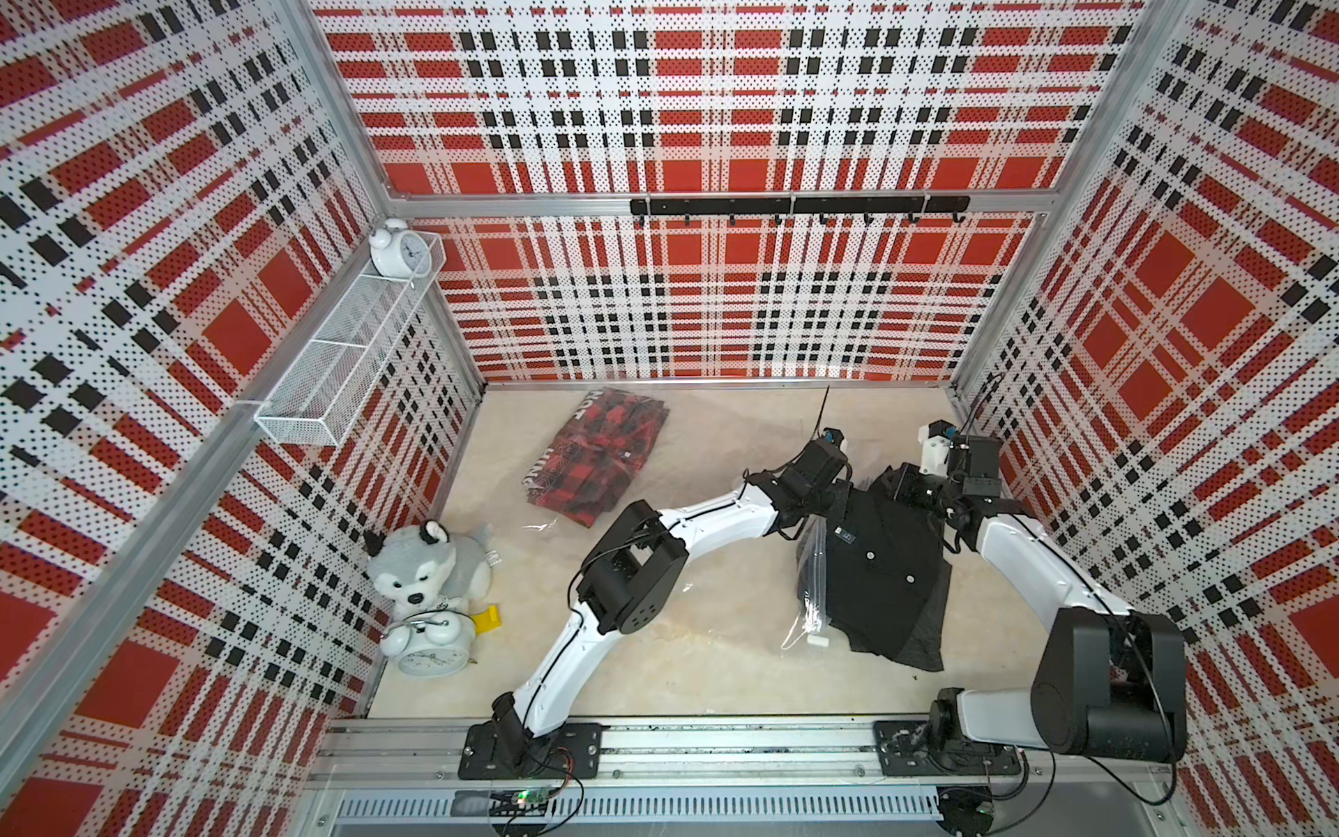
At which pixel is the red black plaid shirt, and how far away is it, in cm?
(583, 469), 103.9 cm
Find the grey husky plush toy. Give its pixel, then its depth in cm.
(424, 567), 74.3 cm
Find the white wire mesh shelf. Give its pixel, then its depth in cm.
(361, 347), 71.0 cm
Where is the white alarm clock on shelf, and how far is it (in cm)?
(397, 250), 81.3 cm
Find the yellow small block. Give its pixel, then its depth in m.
(491, 620), 0.855 m
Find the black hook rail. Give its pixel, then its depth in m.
(915, 207), 0.904 m
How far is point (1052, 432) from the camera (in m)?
0.970
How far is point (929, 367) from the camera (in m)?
1.250
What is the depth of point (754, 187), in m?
0.938
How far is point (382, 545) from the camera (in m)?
0.734
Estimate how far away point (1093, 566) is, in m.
0.871
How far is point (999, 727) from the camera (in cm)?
57.2
